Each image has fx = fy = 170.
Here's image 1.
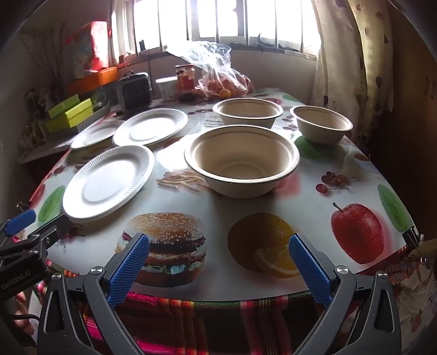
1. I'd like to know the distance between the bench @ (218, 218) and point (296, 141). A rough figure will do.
Roughly 222 millimeters.
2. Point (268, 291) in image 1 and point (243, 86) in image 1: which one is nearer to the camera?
Point (268, 291) in image 1.
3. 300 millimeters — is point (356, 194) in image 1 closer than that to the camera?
Yes
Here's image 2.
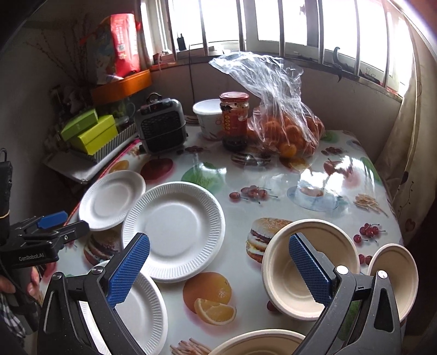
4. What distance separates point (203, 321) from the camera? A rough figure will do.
Close to 162 millimeters.
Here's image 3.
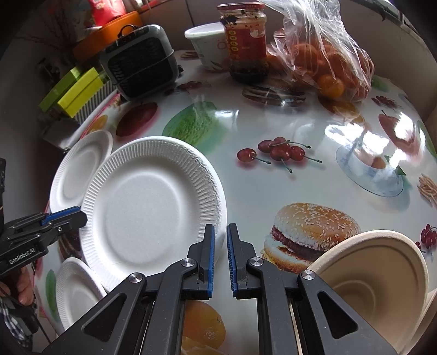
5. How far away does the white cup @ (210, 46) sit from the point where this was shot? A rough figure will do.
210 millimeters from the camera.
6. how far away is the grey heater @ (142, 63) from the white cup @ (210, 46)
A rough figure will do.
116 millimeters
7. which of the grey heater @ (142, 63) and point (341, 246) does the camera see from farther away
The grey heater @ (142, 63) is farther.
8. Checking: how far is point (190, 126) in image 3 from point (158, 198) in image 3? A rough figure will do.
About 100 millimeters, straight-line.
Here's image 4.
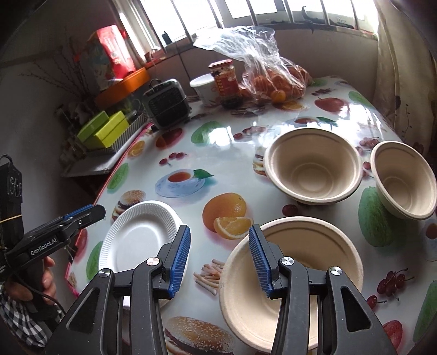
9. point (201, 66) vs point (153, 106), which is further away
The more distant is point (201, 66).
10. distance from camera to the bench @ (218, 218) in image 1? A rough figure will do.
Looks like 171 millimeters.
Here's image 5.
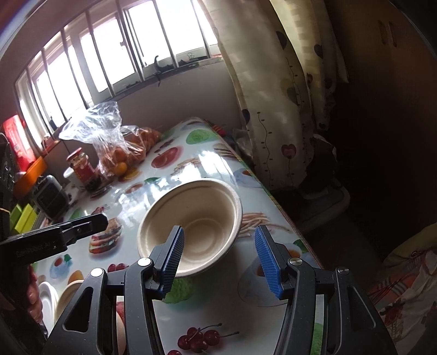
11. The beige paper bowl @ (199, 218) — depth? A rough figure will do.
Roughly 230 millimeters.
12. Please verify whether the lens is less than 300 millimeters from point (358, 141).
No
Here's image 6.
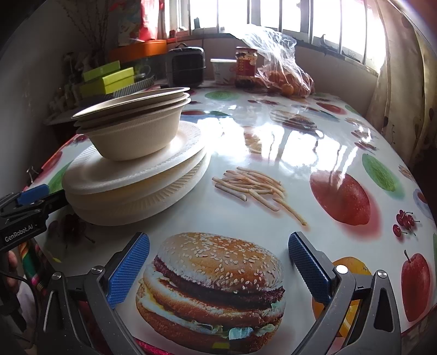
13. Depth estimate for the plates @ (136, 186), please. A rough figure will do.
The plates @ (136, 186) sits about 106 millimeters away.
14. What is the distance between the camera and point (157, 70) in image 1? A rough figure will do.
The camera is 664 millimeters from point (157, 70) in image 1.
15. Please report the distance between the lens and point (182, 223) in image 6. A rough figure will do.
Depth: 126 millimeters.
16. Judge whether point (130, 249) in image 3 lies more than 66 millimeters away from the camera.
Yes
